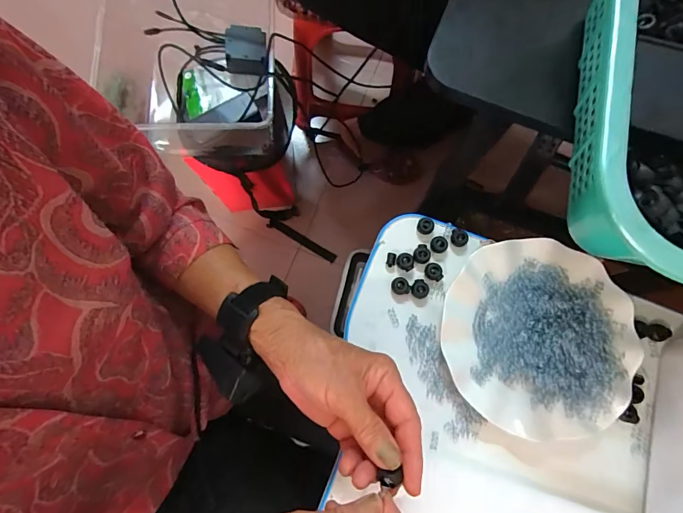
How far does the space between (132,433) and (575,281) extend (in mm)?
445

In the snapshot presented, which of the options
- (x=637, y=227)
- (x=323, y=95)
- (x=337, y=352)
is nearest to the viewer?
(x=637, y=227)

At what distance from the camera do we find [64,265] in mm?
243

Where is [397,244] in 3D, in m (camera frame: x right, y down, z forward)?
(0.059, -0.013, 0.404)

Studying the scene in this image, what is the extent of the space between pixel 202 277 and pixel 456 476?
30.0 centimetres

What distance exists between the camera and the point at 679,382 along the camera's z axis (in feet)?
1.157

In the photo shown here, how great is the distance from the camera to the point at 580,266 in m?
0.381

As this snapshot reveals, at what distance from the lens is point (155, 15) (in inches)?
29.32

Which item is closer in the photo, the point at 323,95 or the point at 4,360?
the point at 4,360

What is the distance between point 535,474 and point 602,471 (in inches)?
2.73

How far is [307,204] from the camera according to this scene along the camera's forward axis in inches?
44.78

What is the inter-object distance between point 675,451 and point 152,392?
46.9cm

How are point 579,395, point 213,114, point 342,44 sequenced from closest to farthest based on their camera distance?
point 579,395
point 213,114
point 342,44

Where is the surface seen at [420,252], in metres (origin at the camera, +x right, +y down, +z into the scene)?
(0.081, -0.004, 0.392)

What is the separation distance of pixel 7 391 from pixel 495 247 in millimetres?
395

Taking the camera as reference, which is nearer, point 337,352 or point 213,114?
point 337,352

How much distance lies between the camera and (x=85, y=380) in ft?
0.930

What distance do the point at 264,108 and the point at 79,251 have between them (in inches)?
24.02

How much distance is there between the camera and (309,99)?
1043 mm

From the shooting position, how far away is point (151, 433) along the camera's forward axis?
36.0cm

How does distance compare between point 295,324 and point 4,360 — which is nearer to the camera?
point 4,360

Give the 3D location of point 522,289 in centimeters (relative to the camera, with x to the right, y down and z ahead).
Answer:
(18.0, 3.3, 37.8)

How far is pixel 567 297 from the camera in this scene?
0.372m
